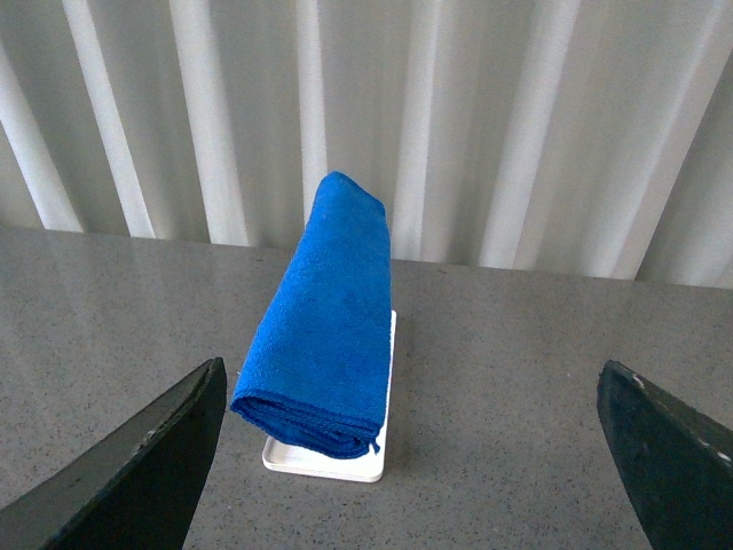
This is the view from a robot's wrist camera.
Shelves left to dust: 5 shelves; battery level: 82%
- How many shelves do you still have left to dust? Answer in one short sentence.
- There are 5 shelves left to dust.
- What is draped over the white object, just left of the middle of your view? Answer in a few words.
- A blue towel
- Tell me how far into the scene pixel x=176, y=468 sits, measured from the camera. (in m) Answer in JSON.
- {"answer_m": 0.079}
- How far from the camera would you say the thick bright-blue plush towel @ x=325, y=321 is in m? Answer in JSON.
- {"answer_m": 0.338}
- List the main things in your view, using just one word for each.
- Towel, tray, surface, curtain, gripper
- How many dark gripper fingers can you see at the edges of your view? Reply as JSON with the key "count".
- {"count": 2}
